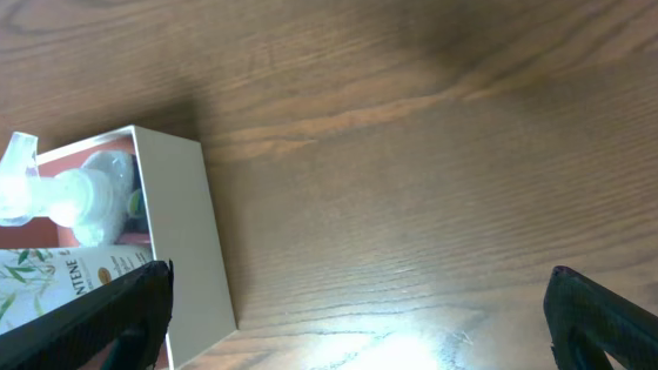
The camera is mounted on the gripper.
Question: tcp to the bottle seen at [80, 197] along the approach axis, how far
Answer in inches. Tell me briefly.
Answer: About 6.0 inches along the axis.

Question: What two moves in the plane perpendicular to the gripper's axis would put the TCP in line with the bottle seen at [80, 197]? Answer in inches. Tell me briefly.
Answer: Move 7.6 inches to the left and 2.5 inches down.

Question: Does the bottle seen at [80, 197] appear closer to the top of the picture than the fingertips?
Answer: Yes.

